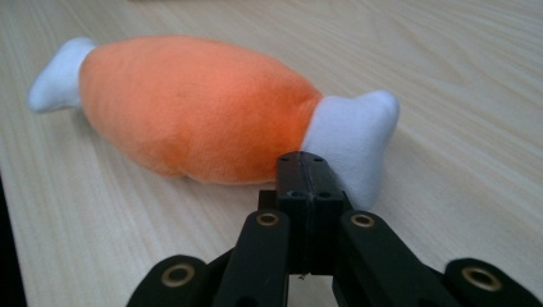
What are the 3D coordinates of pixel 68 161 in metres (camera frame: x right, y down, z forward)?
(-0.117, 0.005, 0.160)

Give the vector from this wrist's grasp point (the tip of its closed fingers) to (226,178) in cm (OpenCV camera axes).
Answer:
(-2.8, 0.4, 0.9)

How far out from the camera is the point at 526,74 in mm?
157

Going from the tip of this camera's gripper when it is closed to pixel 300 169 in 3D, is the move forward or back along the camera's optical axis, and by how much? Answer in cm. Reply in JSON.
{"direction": "back", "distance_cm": 2.4}

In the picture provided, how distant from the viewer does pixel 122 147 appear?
0.128 metres

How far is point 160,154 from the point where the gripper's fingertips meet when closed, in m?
0.056

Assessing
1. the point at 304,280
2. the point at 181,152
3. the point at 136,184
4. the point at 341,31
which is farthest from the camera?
the point at 341,31

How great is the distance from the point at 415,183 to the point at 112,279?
14.5 centimetres

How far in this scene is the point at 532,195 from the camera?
12.2 cm

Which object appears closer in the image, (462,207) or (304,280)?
(304,280)

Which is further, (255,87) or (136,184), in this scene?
(136,184)

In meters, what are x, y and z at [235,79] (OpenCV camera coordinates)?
(-0.014, -0.029, 0.110)

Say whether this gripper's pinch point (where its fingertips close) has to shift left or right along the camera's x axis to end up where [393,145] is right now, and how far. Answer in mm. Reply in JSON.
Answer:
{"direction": "right", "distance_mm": 54}

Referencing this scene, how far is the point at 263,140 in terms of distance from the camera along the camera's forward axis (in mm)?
100

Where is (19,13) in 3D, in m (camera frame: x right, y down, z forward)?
(-0.234, -0.131, 0.259)

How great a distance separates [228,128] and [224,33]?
0.414 ft

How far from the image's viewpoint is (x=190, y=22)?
22.1 centimetres

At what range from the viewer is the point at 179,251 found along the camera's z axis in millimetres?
126

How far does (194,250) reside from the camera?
12.5 centimetres

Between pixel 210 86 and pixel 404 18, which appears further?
pixel 404 18

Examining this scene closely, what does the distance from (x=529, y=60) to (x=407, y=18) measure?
76mm

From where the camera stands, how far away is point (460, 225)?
118mm

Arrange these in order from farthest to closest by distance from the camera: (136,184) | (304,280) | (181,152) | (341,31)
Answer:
(341,31)
(136,184)
(181,152)
(304,280)

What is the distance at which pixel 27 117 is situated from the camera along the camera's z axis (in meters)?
0.183

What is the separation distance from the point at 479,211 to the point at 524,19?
0.482 ft

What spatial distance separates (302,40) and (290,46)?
0.011 m
